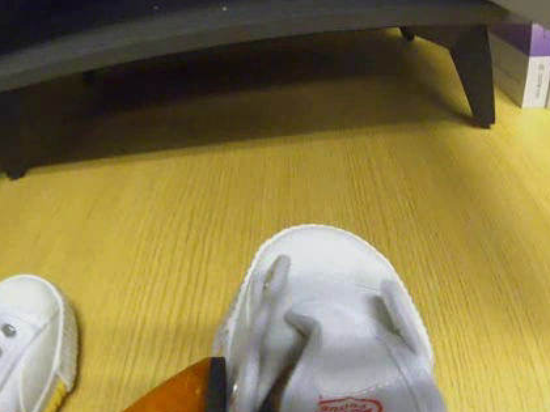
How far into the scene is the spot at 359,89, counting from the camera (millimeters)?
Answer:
Somewhere near 418 millimeters.
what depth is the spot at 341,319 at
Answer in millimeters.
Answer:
Close to 143 millimeters.
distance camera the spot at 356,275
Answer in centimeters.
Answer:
Depth: 16.7 centimeters.
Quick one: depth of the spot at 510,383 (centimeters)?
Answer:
Estimated at 17.5 centimeters.
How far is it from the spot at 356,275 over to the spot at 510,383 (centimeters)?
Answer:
Looks like 11.6 centimeters.
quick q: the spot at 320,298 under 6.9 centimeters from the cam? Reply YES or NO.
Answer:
NO
